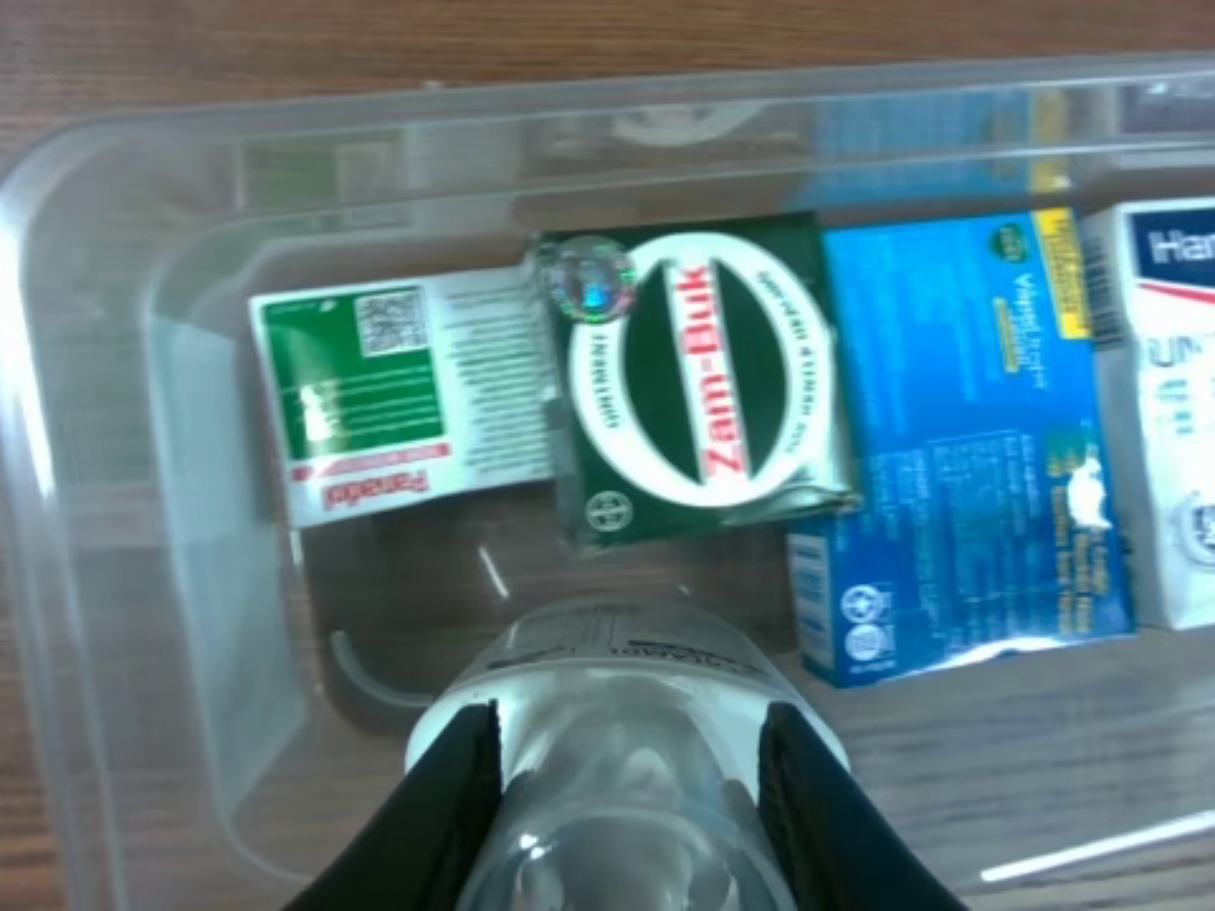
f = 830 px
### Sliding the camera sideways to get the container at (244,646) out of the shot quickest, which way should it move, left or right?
right

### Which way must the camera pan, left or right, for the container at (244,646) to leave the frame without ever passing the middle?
right

